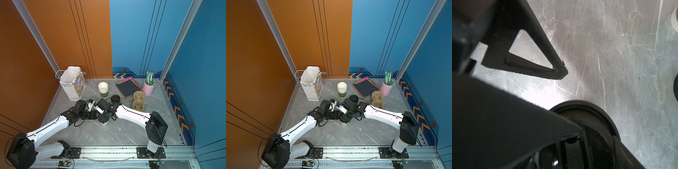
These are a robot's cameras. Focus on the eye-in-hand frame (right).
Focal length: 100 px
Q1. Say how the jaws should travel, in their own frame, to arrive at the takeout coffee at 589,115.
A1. 1.4 cm to the right, 2.5 cm up and 0.5 cm forward in the gripper frame.

